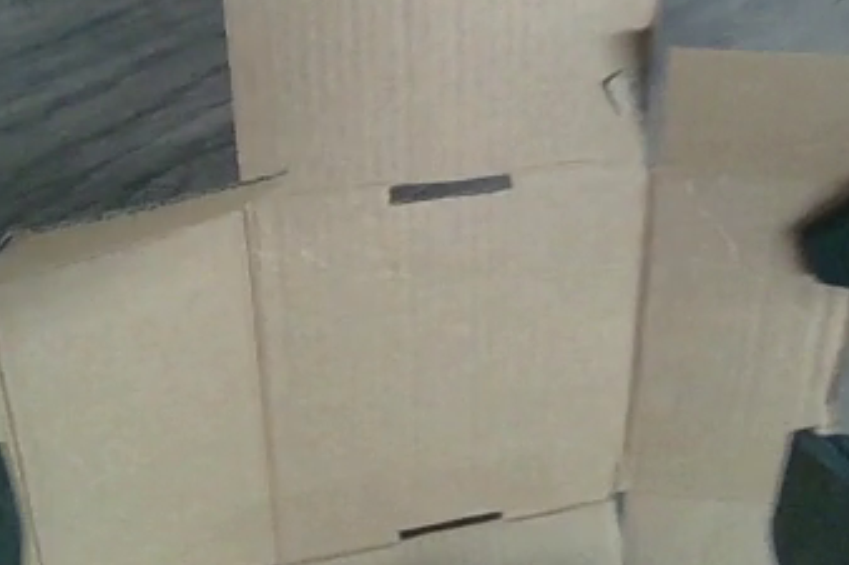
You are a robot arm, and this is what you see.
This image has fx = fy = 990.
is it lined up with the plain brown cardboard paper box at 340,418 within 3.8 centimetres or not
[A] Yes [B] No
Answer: [B] No
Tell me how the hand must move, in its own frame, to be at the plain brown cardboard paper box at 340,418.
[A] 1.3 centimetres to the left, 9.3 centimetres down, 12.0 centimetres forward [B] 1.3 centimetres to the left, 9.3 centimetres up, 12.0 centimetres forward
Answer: [A] 1.3 centimetres to the left, 9.3 centimetres down, 12.0 centimetres forward
